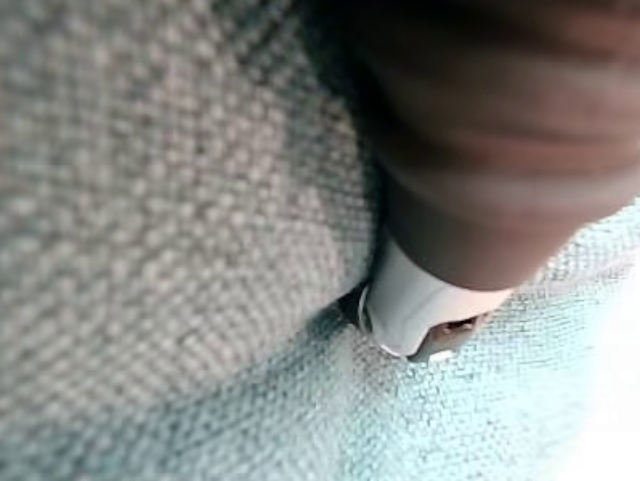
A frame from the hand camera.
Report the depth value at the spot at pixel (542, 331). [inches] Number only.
4.3

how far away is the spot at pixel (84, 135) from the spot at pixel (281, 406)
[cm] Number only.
5.0

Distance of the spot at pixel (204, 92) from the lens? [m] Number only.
0.061

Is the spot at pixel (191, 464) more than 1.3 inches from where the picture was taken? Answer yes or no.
yes

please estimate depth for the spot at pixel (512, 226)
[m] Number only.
0.067

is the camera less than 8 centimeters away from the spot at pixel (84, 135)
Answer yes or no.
yes

